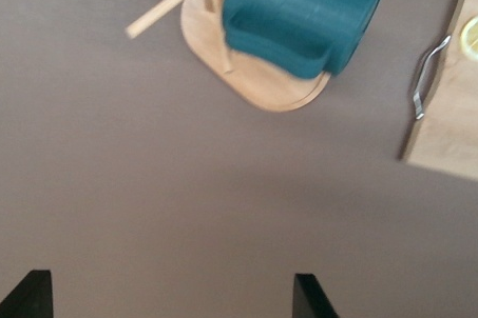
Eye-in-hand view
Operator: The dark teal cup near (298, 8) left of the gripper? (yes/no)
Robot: No.
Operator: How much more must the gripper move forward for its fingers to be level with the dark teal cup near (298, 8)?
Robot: Around 123 millimeters to go.
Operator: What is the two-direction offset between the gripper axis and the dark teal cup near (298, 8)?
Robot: Go 76 millimeters right and 142 millimeters up.
